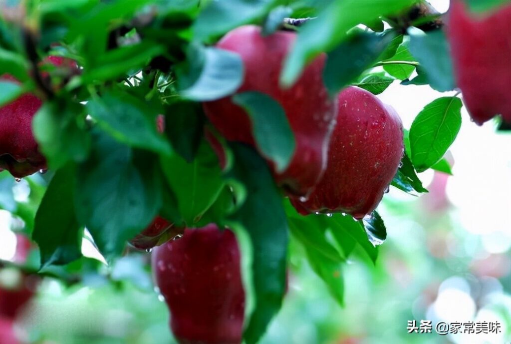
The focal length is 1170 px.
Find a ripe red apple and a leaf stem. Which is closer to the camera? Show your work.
Ripe red apple: pixel (292, 99), depth: about 59.5 cm
Leaf stem: pixel (397, 63), depth: about 79.1 cm
Depths: 59.5 < 79.1
Closer to the camera: ripe red apple
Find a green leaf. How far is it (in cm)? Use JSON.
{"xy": [116, 192], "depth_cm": 60.6}
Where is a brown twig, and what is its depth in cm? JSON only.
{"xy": [35, 63], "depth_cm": 56.2}
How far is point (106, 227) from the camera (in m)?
0.62
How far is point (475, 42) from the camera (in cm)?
58.2
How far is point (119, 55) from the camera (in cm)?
56.8
